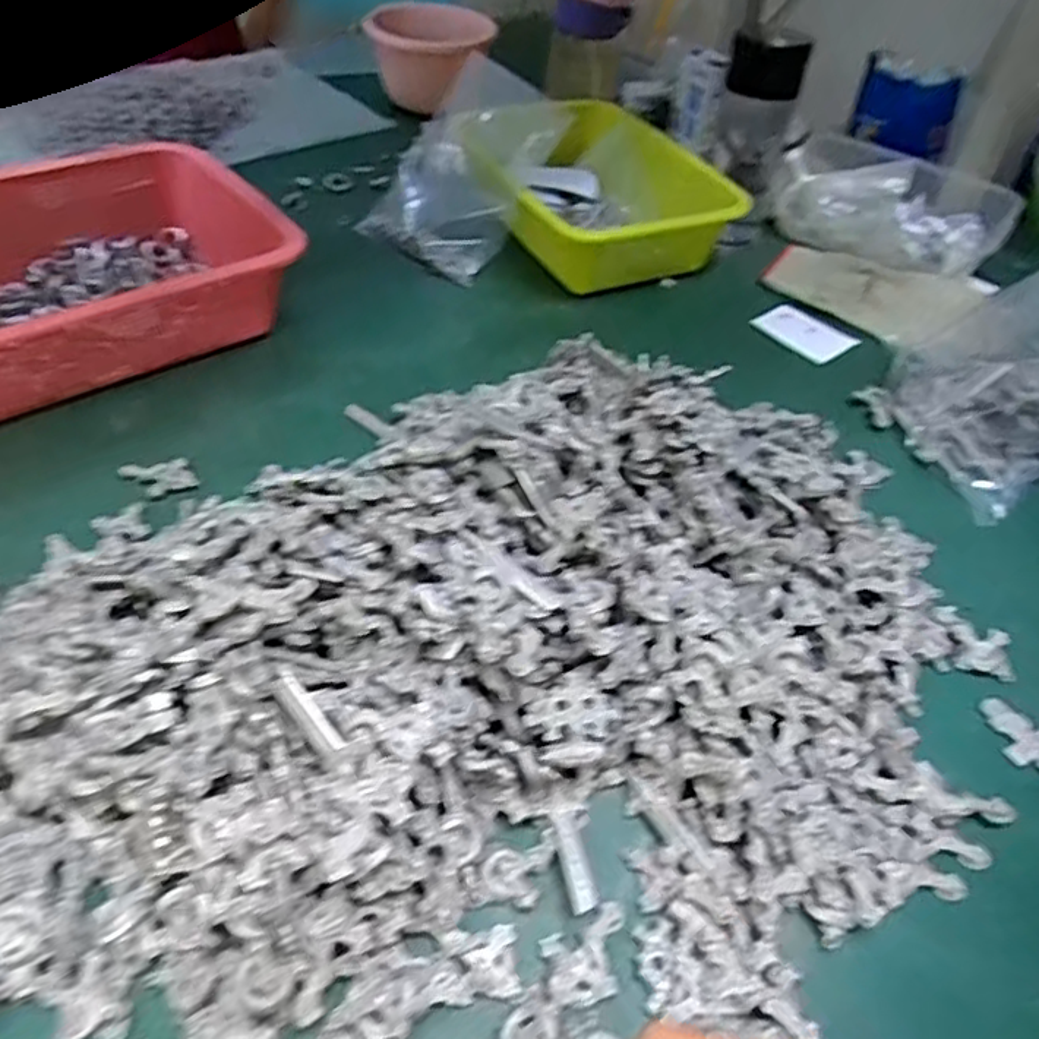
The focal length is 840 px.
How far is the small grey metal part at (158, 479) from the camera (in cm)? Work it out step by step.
Opposite edges: (119, 478), (193, 469)
True span ≈ 4.7 cm
Apparent span = √((193 − 119)² + (478 − 469)²) = 75 px
Depth = focal length × true span / apparent span = 840 × 4.7 / 75 = 52.6 cm
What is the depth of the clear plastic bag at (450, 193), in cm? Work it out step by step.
Opposite edges: (529, 83), (414, 259)
True span ≈ 18.4 cm
Apparent span = √((529 − 414)² + (259 − 83)²) = 210 px
Depth = focal length × true span / apparent span = 840 × 18.4 / 210 = 73.6 cm
